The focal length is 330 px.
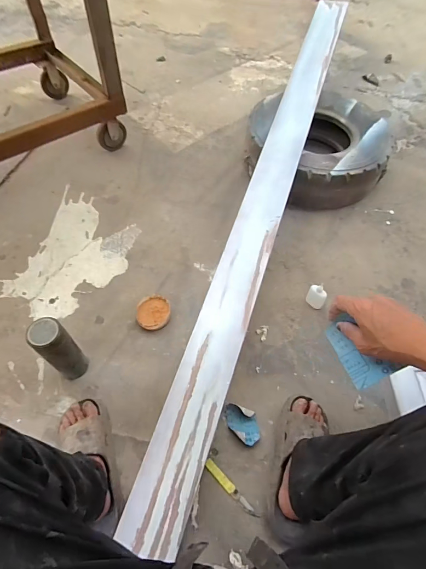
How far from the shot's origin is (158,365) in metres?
0.835

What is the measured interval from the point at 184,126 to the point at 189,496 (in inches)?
50.46

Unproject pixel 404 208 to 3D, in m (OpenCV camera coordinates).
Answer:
(0.680, -0.271, 1.169)

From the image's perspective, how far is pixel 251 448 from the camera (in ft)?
2.440

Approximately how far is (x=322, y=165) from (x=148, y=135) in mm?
697

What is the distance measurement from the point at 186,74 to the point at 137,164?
61.2 cm

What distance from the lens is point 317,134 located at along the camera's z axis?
1.231m

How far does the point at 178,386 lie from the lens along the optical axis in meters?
0.726

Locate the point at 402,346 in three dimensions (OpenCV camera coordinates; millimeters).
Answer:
(216, 71, 376)

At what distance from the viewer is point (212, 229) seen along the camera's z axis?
1.060 metres

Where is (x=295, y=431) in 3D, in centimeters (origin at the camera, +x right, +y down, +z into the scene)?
(17.5, 31.2, 70.2)

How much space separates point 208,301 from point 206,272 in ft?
0.614

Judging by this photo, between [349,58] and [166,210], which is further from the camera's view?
[349,58]

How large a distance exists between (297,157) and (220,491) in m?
0.886

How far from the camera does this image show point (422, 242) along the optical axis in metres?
1.109

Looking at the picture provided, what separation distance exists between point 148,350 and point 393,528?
0.632 metres

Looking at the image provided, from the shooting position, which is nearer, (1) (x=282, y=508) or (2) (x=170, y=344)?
(1) (x=282, y=508)

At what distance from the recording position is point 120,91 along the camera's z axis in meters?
1.062

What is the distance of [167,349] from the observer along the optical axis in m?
0.853

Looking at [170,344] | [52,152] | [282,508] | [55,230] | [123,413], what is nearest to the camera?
[282,508]

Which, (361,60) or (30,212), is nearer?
(30,212)

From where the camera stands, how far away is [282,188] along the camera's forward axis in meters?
0.928

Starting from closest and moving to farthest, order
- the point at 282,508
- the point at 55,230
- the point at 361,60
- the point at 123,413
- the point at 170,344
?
1. the point at 282,508
2. the point at 123,413
3. the point at 170,344
4. the point at 55,230
5. the point at 361,60
